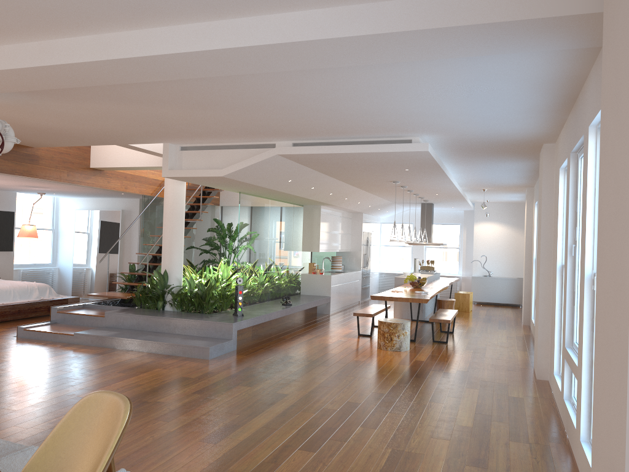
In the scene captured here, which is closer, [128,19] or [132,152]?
[128,19]

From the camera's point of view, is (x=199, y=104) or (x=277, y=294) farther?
(x=277, y=294)

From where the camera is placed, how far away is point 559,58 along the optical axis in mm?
3463

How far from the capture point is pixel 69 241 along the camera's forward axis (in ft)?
42.7

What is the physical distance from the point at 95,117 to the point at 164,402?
298 cm

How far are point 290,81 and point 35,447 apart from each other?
3.17 m

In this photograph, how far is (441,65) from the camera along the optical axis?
145 inches

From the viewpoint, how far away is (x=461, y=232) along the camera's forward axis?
1545 cm

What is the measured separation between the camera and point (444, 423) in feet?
15.0

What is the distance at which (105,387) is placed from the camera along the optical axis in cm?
532

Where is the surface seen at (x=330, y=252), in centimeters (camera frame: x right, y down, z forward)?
(39, 42, 1350)

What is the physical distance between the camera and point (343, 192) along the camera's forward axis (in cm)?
1020

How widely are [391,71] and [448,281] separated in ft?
30.2

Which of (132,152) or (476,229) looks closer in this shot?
(132,152)

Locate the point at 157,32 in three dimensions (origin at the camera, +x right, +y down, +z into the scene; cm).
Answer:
(-99, -127, 342)

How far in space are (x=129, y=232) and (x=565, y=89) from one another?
34.1ft

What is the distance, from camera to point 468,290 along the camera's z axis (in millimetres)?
15260

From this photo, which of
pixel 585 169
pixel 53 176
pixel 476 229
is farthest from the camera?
pixel 476 229

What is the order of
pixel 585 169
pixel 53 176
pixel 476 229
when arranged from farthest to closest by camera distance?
pixel 476 229 > pixel 53 176 > pixel 585 169

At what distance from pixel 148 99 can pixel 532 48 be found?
10.7 feet

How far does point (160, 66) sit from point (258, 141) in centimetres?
312

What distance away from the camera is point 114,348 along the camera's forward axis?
716cm

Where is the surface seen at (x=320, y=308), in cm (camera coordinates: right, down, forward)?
(12, 153, 1141)
